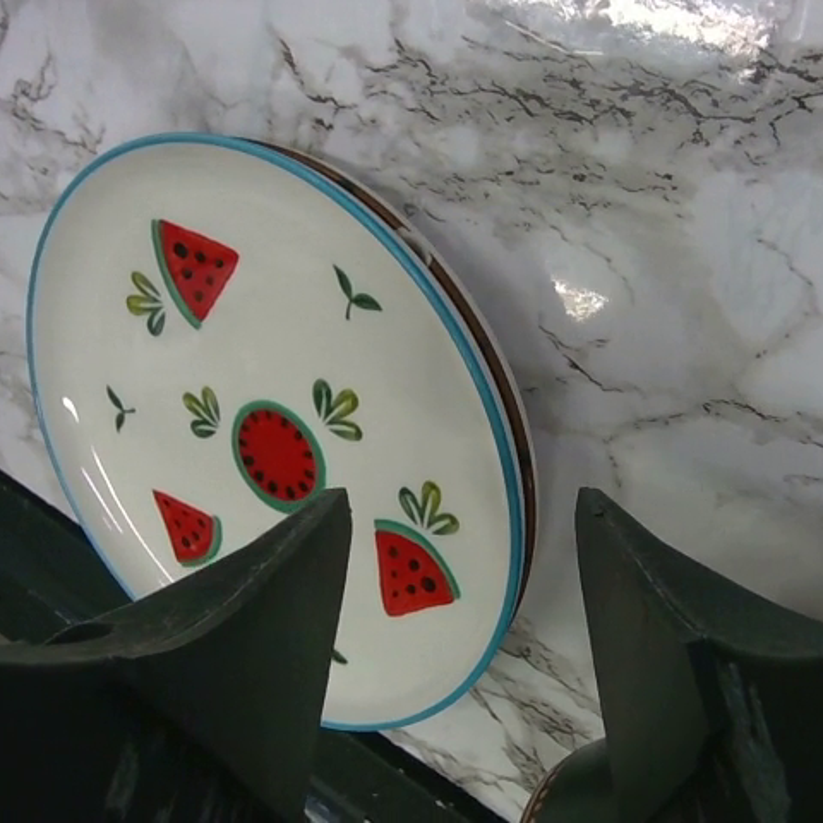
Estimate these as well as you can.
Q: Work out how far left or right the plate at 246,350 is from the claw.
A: Left by 2.8 inches.
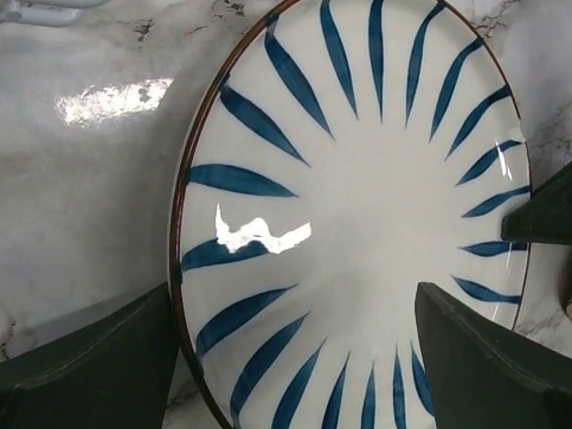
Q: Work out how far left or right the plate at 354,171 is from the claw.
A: Right by 0.8 inches.
